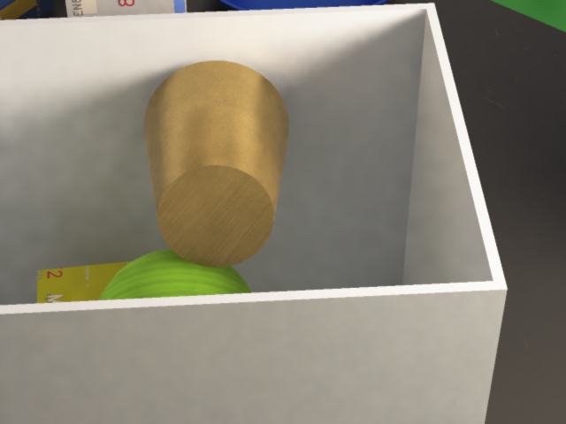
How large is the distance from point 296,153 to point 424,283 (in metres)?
0.101

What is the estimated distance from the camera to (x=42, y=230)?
2.484ft

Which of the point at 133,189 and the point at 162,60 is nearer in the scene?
the point at 162,60

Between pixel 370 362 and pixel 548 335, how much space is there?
0.275 m

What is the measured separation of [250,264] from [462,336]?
10.31 inches

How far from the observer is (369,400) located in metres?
0.570

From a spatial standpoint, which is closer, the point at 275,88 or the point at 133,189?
the point at 275,88

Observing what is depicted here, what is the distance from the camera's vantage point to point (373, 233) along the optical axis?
2.545 ft

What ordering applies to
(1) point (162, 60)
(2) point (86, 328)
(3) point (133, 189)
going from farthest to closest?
(3) point (133, 189)
(1) point (162, 60)
(2) point (86, 328)

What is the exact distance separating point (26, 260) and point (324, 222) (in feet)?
0.582

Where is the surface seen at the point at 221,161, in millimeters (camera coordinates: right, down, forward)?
(-28, -23, 599)

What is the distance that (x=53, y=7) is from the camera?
41.26 inches

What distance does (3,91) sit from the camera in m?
0.685

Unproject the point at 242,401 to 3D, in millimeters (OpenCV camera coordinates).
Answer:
(-17, 82, 565)

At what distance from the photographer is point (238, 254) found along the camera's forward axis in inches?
24.36

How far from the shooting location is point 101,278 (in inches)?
28.47

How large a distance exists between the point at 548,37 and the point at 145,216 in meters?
0.412

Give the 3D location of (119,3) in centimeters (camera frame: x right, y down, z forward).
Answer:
(-9.3, -12.0, 74.7)

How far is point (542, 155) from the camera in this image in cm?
91.7

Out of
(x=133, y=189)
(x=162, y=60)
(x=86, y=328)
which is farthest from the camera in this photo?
(x=133, y=189)

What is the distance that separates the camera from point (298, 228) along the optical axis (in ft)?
2.522

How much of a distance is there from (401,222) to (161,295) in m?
0.208

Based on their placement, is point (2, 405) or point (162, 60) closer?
point (2, 405)
